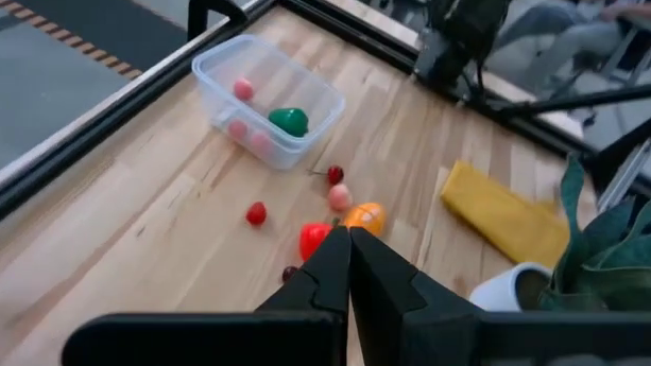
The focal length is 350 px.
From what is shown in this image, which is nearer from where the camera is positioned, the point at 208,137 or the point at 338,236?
the point at 338,236

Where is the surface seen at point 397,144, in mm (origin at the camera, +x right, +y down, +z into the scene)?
(118, -62, 564)

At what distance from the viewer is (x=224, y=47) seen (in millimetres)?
433

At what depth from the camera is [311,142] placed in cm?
40.0

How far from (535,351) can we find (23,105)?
1799 millimetres

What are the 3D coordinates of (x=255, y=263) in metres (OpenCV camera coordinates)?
(-0.077, 0.088, 0.376)

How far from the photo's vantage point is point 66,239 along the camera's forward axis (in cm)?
32.9

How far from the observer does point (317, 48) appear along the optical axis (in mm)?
649

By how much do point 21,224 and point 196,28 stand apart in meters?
0.426

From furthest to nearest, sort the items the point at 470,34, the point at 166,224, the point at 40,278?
the point at 470,34 → the point at 166,224 → the point at 40,278

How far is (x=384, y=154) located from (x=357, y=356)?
0.300 metres

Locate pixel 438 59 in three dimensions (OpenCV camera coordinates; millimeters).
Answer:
(221, -242, 675)

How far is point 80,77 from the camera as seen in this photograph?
58.68 inches

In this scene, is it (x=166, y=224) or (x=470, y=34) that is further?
(x=470, y=34)

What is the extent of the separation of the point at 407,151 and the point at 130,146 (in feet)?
1.309

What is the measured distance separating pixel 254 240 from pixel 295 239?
0.049 m

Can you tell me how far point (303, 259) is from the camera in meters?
0.373

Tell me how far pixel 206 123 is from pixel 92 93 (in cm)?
134.2

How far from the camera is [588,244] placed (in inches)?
13.54

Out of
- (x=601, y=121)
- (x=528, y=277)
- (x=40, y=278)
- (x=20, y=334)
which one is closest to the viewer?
(x=20, y=334)

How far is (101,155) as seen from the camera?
1.281 ft

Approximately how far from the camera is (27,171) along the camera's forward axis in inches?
13.35

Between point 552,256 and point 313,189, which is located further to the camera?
point 552,256
